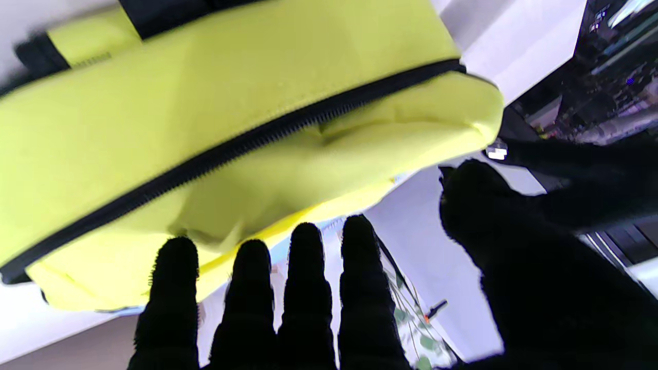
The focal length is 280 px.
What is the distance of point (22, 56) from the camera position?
0.096 metres

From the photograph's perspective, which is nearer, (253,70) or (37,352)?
(253,70)

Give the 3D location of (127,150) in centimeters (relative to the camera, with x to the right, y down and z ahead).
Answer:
(-6.9, -1.2, 10.2)

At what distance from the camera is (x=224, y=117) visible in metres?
0.106

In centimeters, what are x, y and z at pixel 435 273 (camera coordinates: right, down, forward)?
(41.4, 31.0, 97.9)

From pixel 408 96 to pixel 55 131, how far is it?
0.449ft

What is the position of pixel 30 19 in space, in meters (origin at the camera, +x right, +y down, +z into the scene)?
(-0.098, -0.056, 0.093)

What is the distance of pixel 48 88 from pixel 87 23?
0.026 metres

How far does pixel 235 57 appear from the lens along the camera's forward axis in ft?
0.344

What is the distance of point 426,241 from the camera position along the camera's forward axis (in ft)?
3.292

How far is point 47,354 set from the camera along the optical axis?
1.291 ft

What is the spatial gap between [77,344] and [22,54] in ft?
1.697

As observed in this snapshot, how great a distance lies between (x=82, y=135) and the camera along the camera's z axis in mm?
99

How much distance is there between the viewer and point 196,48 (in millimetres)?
102

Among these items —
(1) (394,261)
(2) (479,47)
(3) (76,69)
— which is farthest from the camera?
(1) (394,261)

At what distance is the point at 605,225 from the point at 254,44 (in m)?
0.257

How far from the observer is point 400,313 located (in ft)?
2.896

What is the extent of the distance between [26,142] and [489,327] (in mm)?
1166

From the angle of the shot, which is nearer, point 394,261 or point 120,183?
point 120,183

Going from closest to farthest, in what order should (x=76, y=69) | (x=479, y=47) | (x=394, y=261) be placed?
(x=76, y=69), (x=479, y=47), (x=394, y=261)

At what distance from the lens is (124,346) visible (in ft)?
1.525

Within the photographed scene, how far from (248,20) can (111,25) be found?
0.047m
